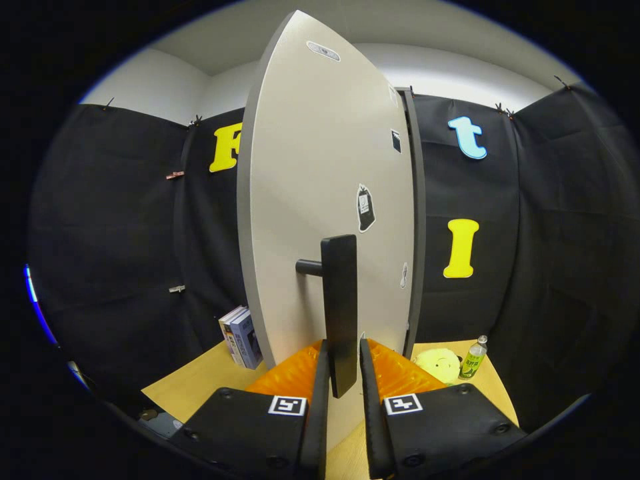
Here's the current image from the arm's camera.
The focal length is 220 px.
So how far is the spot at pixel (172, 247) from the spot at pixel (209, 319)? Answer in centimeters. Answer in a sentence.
The segment joining the spot at pixel (172, 247) and the spot at pixel (209, 319) has a length of 48.3 centimeters.
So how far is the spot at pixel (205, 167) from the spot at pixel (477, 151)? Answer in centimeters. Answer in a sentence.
The segment joining the spot at pixel (205, 167) and the spot at pixel (477, 151) has a length of 133.5 centimeters.
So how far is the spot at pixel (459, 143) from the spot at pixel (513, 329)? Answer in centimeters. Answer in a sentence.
The segment joining the spot at pixel (459, 143) and the spot at pixel (513, 329) has a length of 111.7 centimeters.
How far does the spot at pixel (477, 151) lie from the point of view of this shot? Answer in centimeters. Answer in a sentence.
The camera sees the spot at pixel (477, 151) at a depth of 74.7 centimeters.
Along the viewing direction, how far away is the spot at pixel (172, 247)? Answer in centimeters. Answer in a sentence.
The distance from the camera to the spot at pixel (172, 247) is 96.1 centimeters.
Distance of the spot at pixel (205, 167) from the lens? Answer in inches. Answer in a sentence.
From the viewpoint of this photo, the spot at pixel (205, 167) is 38.1 inches away.
